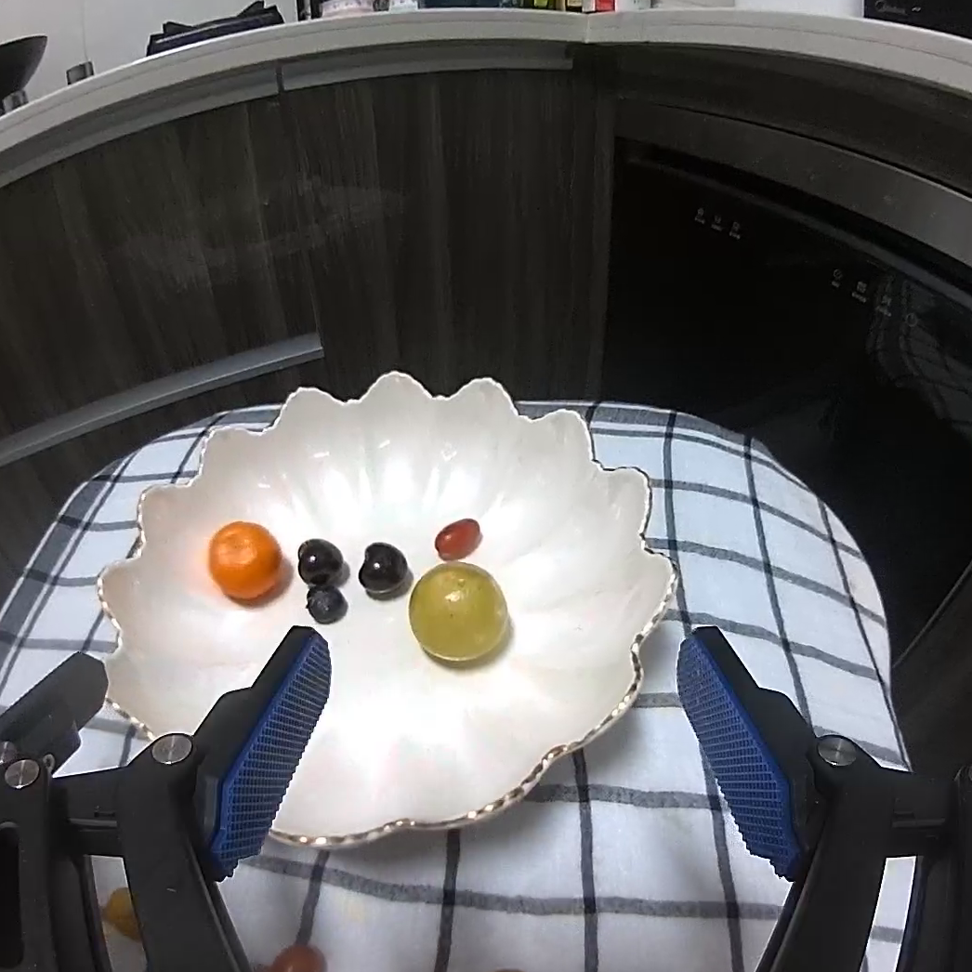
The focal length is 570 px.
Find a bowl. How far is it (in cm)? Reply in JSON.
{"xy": [420, 743], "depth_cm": 24.4}
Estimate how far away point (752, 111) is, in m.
0.434
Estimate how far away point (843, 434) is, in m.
0.484
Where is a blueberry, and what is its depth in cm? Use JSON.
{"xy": [327, 605], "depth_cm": 29.5}
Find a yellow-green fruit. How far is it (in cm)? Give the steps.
Pixel: (456, 605)
Edges: (442, 563), (472, 661)
Size in the image = √((472 − 442)² + (661 − 563)²) = 102 px
Physical size ≈ 5.0 cm
Depth = focal length × physical size ÷ size in the image = 570 × 5.0 ÷ 102 = 27.9 cm
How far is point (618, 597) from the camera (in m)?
0.269
